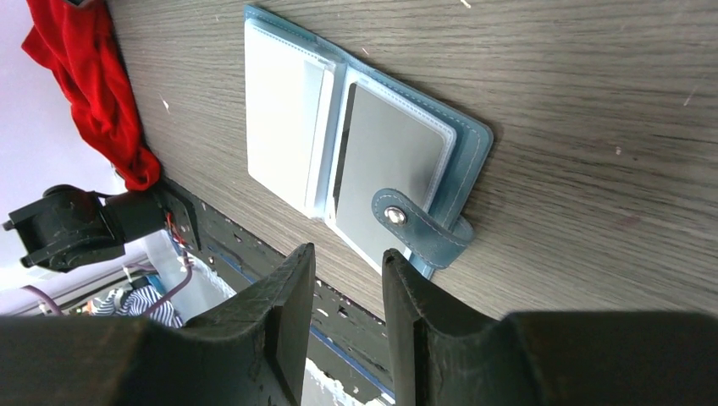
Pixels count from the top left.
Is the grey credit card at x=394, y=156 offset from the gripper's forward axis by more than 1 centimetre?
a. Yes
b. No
a

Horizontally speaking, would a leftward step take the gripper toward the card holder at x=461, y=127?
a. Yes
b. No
b

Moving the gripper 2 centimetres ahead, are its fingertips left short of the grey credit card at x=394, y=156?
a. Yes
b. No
a

